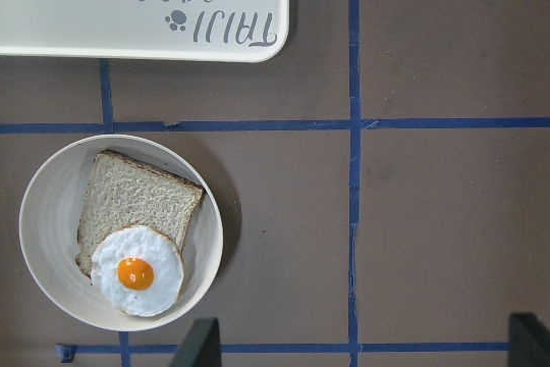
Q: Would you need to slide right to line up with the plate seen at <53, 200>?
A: no
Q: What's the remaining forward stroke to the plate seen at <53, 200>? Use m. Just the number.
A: 0.311
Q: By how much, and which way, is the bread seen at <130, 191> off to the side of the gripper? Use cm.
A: left 20.3
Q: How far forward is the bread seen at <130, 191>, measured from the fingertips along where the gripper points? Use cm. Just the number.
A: 29.9
